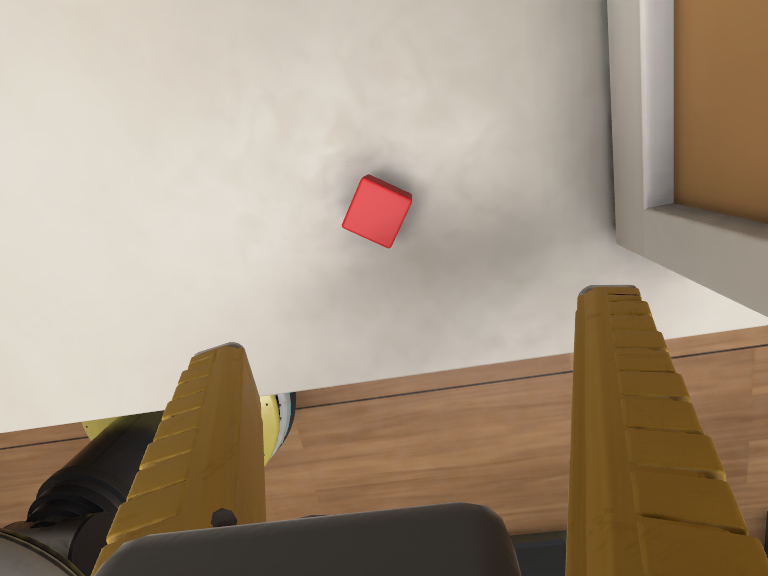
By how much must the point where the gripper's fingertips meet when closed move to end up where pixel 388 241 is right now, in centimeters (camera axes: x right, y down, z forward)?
(-0.7, -5.2, 10.7)

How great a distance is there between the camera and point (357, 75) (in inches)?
10.96

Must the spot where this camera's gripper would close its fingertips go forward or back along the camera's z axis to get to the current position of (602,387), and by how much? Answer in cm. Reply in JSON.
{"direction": "back", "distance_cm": 7.2}

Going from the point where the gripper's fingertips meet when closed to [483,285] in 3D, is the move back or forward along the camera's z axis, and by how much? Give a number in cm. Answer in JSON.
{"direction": "forward", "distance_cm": 14.7}

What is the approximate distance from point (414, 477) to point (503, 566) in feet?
4.470

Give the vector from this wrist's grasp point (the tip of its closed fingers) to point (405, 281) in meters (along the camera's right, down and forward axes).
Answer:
(0.006, -0.028, 0.150)

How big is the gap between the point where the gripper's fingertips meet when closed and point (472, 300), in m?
0.161

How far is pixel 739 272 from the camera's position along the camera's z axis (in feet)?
0.580

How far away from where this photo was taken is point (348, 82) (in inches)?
11.02

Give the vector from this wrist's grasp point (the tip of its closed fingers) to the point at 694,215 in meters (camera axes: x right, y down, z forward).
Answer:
(0.138, -0.057, 0.043)

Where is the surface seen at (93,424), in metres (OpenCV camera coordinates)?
(-0.633, 0.297, 0.963)

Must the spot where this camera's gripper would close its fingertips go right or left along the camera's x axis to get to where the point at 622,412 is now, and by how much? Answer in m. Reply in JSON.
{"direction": "right", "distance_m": 0.037}

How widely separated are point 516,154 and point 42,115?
0.318 m

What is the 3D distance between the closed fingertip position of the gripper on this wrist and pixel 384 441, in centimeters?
115.6

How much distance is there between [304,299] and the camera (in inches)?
12.87

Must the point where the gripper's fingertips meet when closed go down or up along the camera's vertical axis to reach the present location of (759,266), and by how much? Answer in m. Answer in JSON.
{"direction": "up", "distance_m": 0.031}

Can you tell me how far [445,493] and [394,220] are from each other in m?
1.216

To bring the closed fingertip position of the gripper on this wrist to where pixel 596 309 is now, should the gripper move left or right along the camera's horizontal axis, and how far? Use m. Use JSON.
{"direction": "right", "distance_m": 0.055}

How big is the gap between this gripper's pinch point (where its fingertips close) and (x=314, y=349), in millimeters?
184

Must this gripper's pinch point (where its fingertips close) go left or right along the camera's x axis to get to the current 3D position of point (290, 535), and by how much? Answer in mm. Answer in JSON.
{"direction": "left", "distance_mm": 16}
